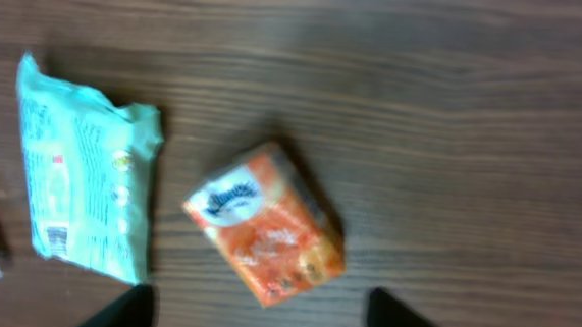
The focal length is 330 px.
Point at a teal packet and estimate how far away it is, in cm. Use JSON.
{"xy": [92, 142], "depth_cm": 15.8}
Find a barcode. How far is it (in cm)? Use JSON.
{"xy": [57, 232], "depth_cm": 19.5}
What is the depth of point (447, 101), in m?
0.148
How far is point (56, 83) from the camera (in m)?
0.154
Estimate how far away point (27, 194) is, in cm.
21.6
